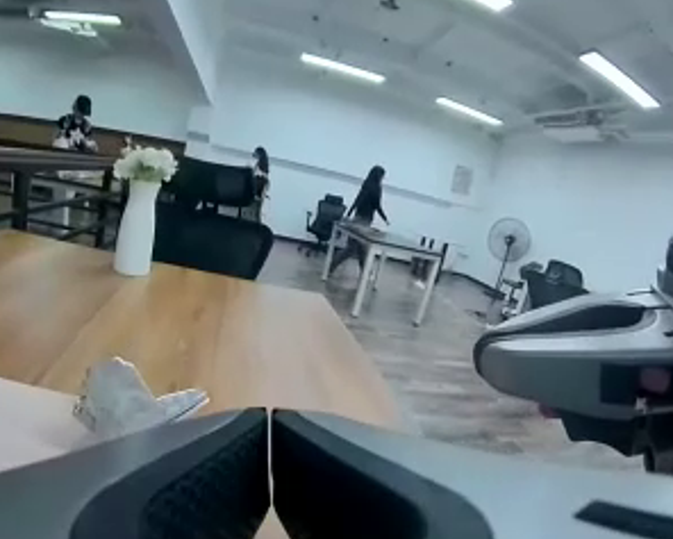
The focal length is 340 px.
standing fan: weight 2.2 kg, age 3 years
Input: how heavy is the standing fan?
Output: the standing fan weighs 2.2 kg.
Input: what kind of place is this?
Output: an office-like room
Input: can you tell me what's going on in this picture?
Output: a gripper is over a wooden table with a vase of flowers and a crumpled pale object on it, while a few people are in the background of an office-like room.
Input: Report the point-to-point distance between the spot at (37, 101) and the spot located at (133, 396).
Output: 6.61 metres
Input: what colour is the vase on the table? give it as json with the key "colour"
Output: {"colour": "white"}
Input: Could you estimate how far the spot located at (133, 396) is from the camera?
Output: 0.25 metres
